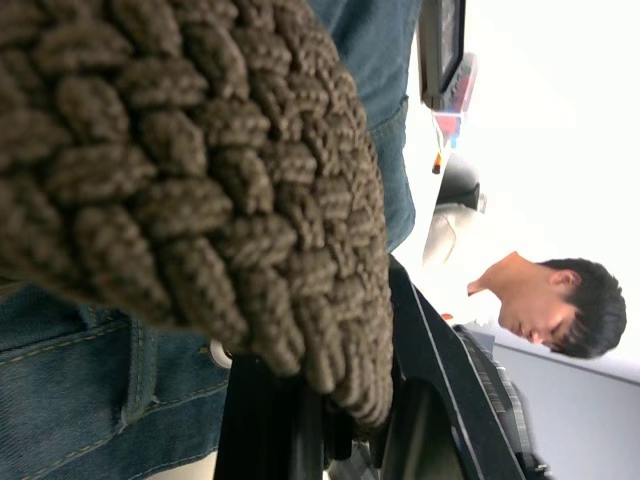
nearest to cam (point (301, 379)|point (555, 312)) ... Point (301, 379).
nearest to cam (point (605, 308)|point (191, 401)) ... Point (191, 401).
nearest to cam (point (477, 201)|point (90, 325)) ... Point (90, 325).
